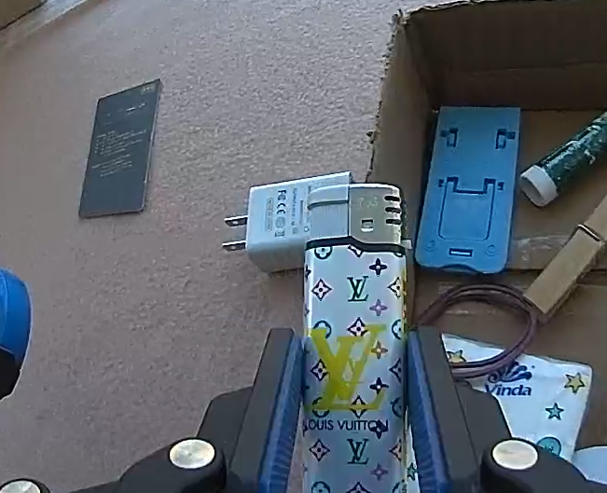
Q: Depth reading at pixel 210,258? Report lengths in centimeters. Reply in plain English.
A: Maybe 27.7 cm.
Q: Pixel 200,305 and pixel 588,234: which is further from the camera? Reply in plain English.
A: Pixel 200,305, I'd say.
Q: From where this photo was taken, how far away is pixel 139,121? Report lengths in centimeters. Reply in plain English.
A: Close to 34.1 cm.
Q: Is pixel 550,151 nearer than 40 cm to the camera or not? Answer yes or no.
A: yes
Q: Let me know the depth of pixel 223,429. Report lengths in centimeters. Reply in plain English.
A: It's 9.2 cm away.
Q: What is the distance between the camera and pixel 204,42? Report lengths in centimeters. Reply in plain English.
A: Around 35.4 cm.
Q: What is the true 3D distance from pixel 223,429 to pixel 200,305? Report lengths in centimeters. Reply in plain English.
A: The distance is about 17.9 cm.
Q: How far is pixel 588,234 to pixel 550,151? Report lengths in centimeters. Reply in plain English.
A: About 5.1 cm.
